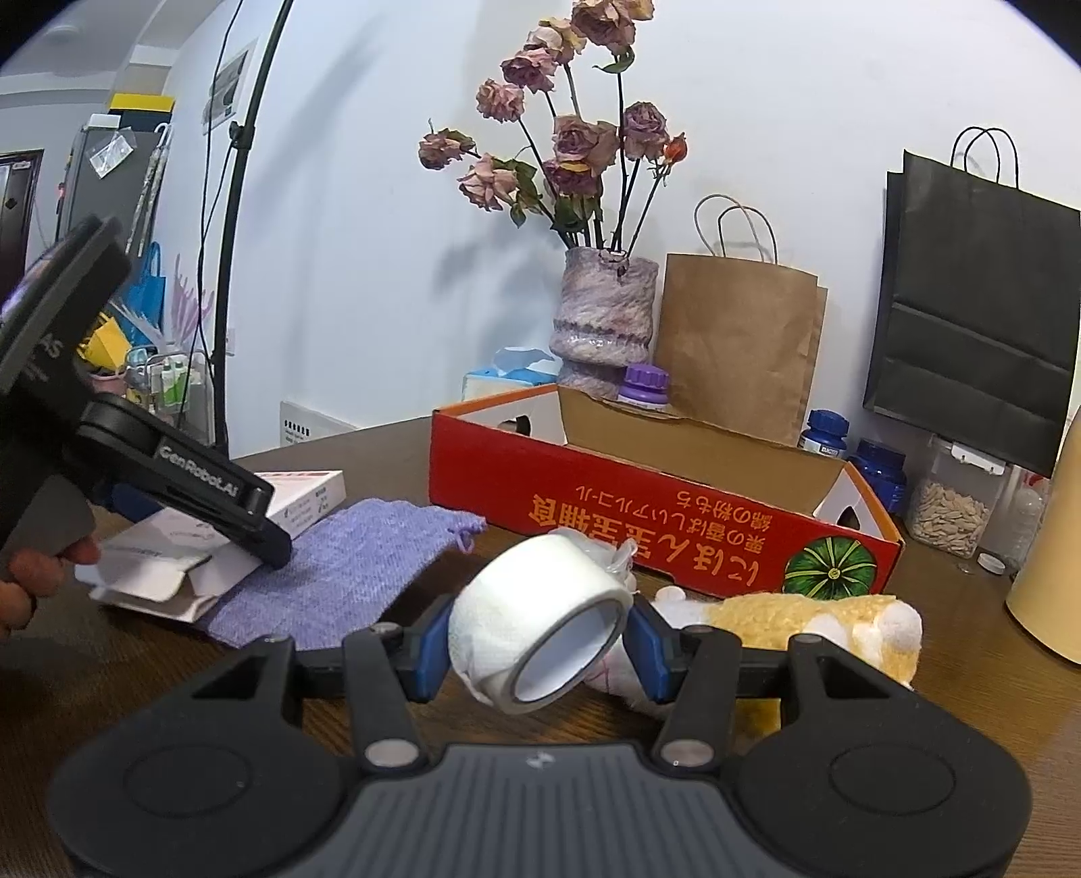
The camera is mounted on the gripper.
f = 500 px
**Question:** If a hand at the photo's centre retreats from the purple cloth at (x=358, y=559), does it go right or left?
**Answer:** Right.

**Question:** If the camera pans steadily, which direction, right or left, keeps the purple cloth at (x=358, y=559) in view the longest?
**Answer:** Left.

